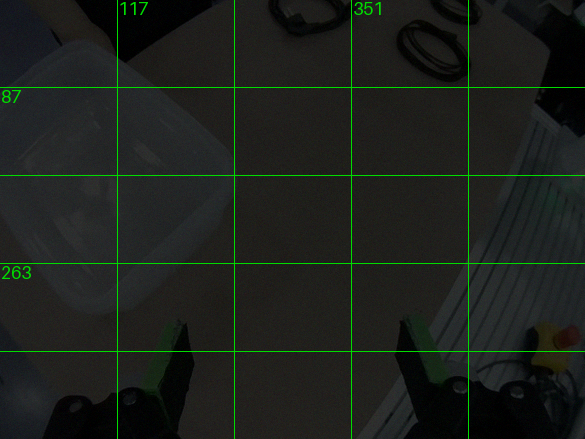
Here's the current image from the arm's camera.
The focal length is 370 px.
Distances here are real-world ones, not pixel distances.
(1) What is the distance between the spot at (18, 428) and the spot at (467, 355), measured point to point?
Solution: approx 149.8 cm
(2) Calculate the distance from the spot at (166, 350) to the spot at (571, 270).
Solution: Estimated: 85.5 cm.
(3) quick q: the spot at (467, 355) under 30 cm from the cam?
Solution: no
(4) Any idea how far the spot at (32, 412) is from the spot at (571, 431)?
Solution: I'd say 161.5 cm.
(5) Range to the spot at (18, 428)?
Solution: 96.6 cm or so.
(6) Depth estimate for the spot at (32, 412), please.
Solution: It's about 100.6 cm away.
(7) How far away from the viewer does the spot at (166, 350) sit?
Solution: I'd estimate 11.5 cm.
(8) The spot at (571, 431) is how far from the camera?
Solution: Maybe 48.1 cm.
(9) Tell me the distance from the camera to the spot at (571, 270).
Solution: It's 65.9 cm away.
